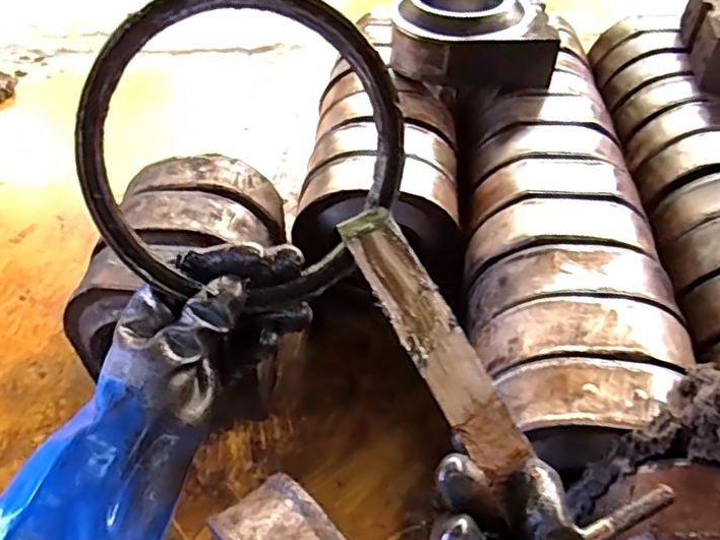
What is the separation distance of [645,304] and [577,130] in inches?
16.27

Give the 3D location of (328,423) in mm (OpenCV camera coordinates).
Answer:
(-54, 264, 1034)

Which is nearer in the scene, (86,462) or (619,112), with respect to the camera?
(86,462)

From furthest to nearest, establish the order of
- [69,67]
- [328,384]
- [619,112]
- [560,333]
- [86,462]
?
[69,67] > [619,112] > [328,384] > [560,333] > [86,462]

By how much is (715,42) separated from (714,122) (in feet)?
0.478

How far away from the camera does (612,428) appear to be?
0.664 m

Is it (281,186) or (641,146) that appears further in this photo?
(281,186)

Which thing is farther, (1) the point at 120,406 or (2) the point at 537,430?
(2) the point at 537,430

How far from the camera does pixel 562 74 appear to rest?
1238 mm

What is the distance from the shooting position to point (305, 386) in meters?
1.086

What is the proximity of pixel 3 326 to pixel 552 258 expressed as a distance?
102.6 cm

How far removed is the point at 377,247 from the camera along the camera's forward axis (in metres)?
0.389

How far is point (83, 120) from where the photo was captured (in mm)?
340

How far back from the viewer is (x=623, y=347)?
73.4 centimetres

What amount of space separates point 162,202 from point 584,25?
1.972 metres

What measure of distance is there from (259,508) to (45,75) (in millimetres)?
1888

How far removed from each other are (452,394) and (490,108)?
97.5 cm

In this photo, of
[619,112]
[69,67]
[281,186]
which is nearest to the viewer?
[619,112]

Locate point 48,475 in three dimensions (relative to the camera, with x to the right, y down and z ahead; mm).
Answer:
(-174, 115, 327)

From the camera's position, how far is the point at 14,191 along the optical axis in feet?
4.926

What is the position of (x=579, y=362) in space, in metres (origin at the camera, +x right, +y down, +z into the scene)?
(0.257, 0.110, 0.727)

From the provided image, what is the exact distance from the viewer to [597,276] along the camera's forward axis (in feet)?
2.689

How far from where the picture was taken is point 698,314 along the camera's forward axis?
34.14 inches
